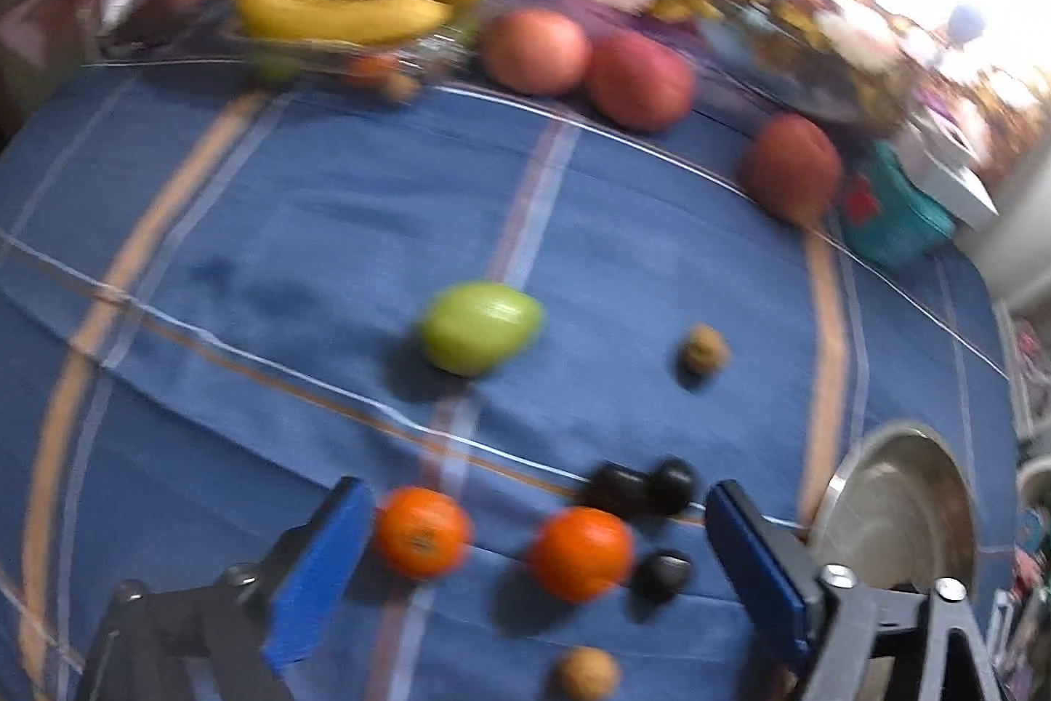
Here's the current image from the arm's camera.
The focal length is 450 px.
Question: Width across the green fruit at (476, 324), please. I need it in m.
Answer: 0.050 m.

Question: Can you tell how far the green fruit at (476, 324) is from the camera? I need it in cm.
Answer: 18.1 cm.

